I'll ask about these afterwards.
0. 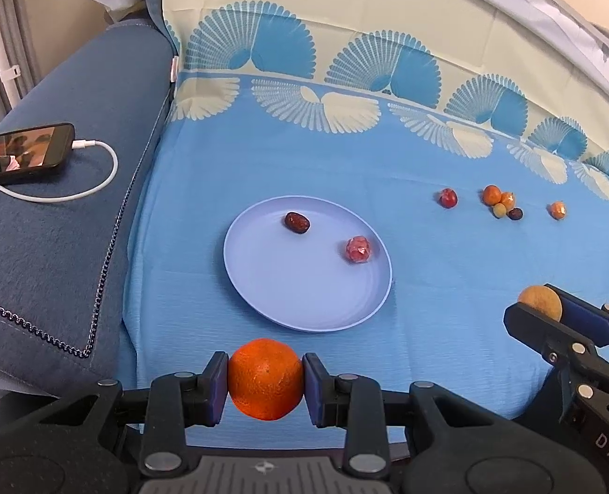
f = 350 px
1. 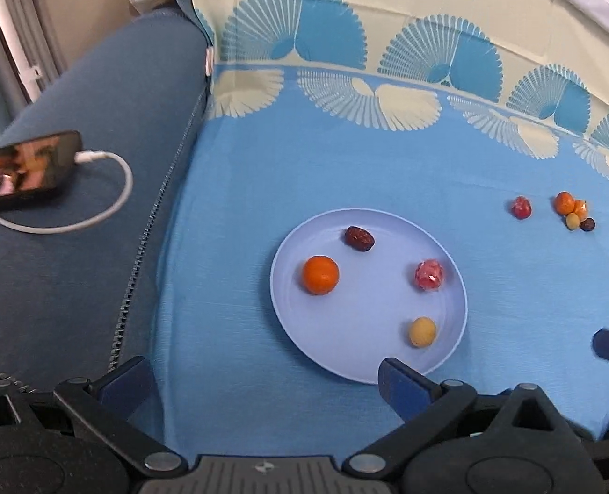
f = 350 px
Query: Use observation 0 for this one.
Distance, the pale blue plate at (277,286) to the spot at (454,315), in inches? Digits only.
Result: 8.9
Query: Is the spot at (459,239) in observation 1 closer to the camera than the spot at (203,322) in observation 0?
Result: no
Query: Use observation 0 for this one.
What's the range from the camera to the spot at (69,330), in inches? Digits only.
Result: 8.9
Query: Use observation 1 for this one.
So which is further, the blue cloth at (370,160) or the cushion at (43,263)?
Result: blue cloth
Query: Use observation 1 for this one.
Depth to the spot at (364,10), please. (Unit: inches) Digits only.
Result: 20.0
